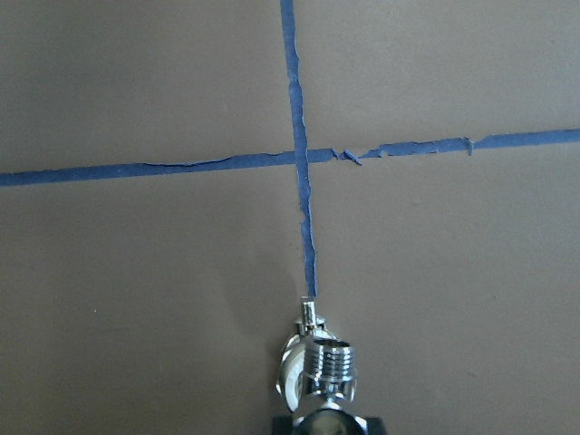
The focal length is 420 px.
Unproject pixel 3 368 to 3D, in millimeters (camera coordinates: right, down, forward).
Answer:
(-205, 109, 297)

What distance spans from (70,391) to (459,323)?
0.922 ft

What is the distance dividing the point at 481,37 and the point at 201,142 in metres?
0.231

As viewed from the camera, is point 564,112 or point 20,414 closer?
point 20,414

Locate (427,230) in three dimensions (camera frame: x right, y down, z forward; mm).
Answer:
(100, 11, 309)

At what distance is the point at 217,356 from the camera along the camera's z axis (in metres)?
0.299

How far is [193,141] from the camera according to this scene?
31.5 cm

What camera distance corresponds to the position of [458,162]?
12.38 inches

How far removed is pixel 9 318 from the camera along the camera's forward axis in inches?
11.83

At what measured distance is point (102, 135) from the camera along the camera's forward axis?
0.315m

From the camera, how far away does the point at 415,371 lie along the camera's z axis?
0.298 meters

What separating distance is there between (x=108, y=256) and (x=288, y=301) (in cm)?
13.5

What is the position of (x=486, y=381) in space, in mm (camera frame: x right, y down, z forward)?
(139, 118, 298)

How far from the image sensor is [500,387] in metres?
0.297

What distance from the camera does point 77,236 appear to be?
1.008 ft

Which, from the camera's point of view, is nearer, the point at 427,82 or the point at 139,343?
the point at 139,343

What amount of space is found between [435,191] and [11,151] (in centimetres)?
31.9

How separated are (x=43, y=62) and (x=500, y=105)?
0.352 m

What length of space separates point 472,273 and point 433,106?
12.8 cm

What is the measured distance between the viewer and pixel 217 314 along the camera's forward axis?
0.302 m
